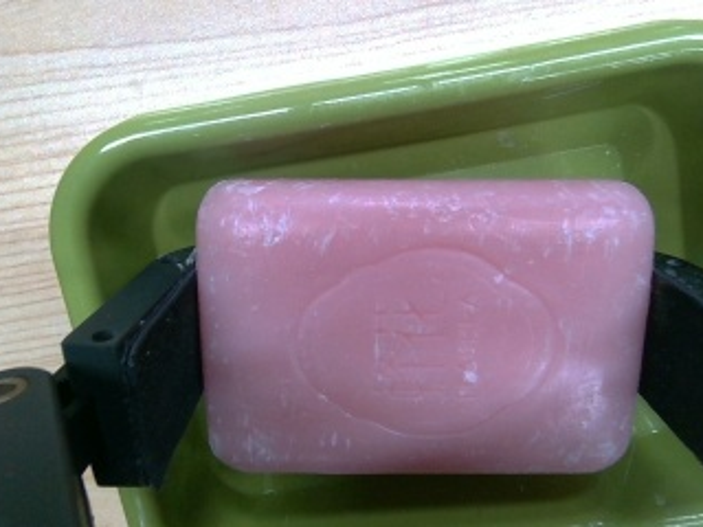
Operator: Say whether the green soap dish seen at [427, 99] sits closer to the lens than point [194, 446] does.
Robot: Yep
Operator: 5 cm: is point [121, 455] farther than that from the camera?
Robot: Yep
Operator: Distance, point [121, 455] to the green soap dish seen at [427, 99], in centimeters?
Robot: Close to 7.0 cm.
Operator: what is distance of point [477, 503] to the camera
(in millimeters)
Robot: It's about 98 mm away.
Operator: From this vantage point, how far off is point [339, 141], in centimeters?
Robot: About 8.9 cm.
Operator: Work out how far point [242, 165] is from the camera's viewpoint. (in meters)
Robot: 0.096 m, roughly.
